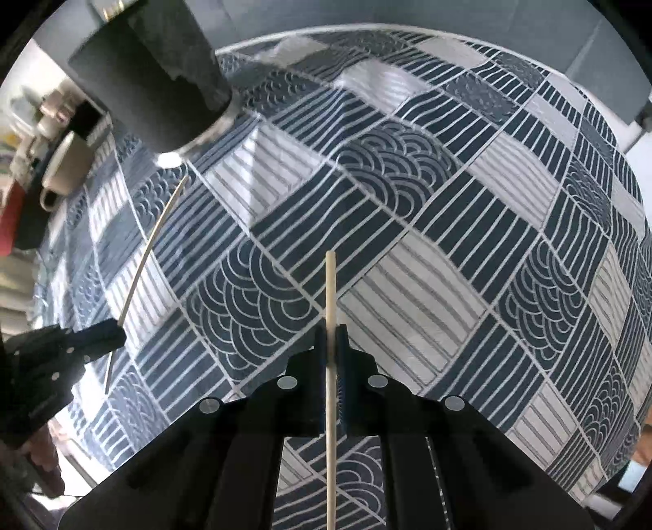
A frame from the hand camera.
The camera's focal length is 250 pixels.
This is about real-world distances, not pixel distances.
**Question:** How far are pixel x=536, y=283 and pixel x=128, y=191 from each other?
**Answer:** ~379 millimeters

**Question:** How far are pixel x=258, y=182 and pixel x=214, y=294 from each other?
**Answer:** ~86 millimeters

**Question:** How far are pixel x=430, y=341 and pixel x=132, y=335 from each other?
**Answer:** ~224 millimeters

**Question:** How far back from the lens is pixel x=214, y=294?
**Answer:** The depth is 156 millimeters.

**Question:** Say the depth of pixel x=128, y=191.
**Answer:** Estimated at 201 millimeters.

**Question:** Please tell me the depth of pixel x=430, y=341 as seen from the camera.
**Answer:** That's 130 millimeters.

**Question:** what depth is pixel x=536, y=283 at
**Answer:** The depth is 126 millimeters.

